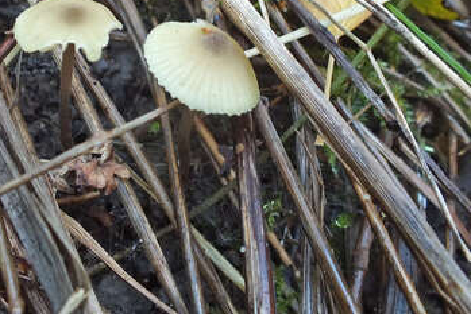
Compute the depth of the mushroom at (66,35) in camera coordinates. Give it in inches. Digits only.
5.4
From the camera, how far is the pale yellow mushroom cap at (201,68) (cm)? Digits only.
13.7
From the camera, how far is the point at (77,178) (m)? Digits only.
0.147
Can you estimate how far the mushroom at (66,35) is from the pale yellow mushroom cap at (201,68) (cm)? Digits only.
2.3
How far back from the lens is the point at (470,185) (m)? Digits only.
0.163
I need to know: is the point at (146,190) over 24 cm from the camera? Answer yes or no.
No
